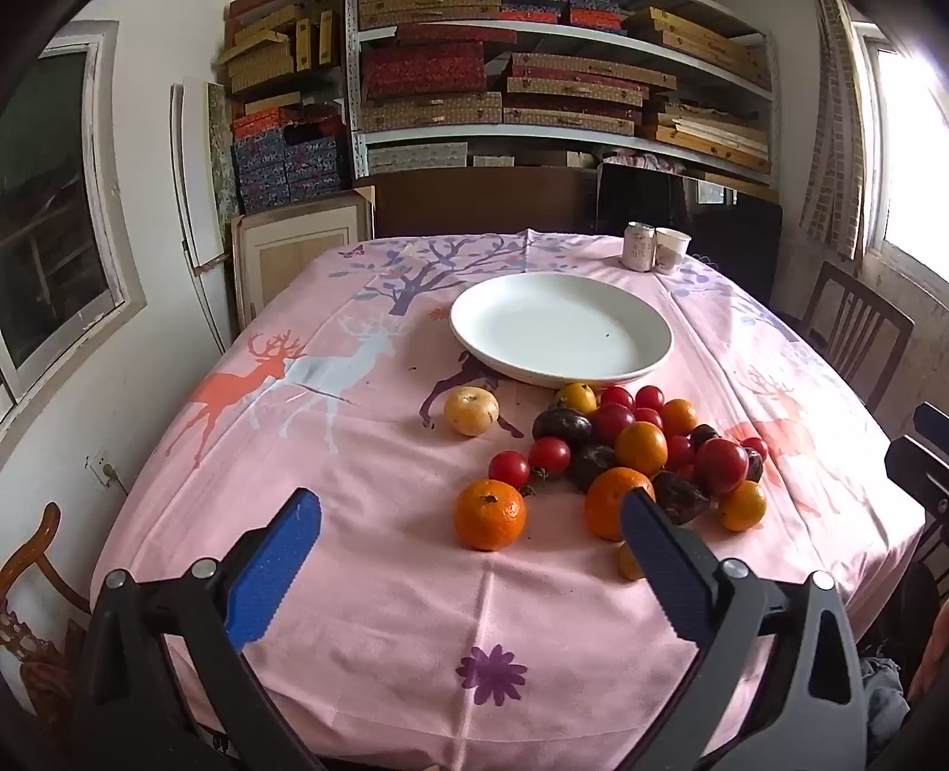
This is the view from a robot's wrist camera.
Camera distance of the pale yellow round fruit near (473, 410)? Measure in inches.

11.3 in

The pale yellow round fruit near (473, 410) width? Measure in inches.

1.7 in

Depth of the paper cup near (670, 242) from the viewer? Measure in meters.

0.584 m

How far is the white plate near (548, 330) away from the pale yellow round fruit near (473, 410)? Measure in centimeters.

19.1 cm

